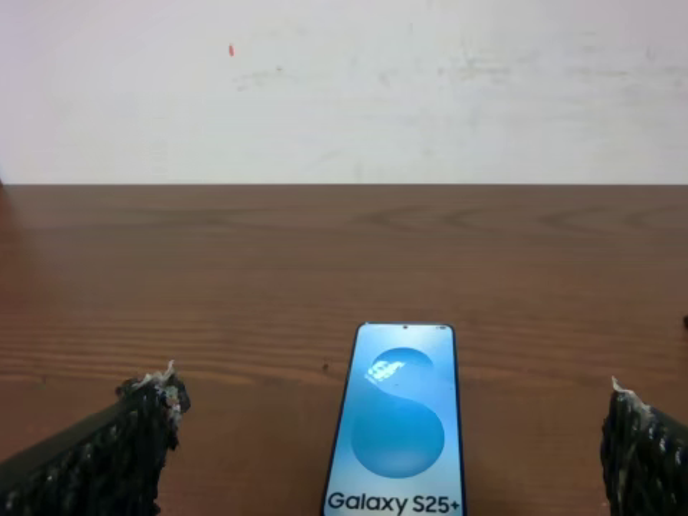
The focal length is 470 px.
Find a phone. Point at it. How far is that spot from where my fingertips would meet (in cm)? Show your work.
Where the fingertips would meet: pixel (388, 423), depth ≈ 9.5 cm
Phone: pixel (394, 478), depth ≈ 25.5 cm
Forward = object depth - fingertip depth = 25.5 - 9.5 = 16.0 cm
Right of the fingertips ≈ 0.2 cm
Down from the fingertips ≈ 8.7 cm
Total distance = √(forward² + right² + down²) = √(16.0² + 0.2² + 8.7²) = 18.2 cm
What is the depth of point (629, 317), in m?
0.382
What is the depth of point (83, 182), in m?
0.643
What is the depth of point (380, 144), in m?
0.597
